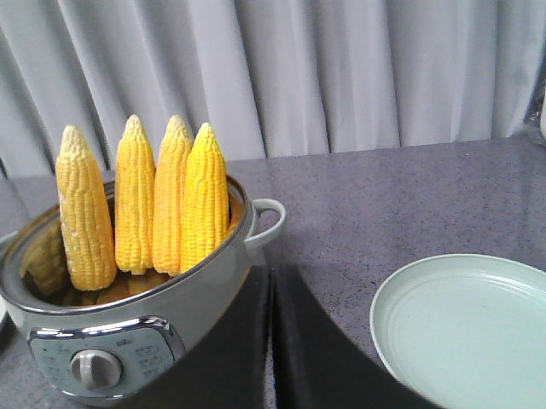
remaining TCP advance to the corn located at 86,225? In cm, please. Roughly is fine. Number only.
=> 30
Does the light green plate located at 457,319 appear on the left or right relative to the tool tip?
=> right
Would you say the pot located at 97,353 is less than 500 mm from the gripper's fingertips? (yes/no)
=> Yes
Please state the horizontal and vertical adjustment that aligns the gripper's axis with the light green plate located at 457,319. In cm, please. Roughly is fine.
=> 18 to the right / 19 down
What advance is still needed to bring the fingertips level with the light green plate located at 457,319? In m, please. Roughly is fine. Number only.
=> 0.24
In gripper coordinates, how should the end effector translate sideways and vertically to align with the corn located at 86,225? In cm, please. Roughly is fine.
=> 19 to the left / 12 down
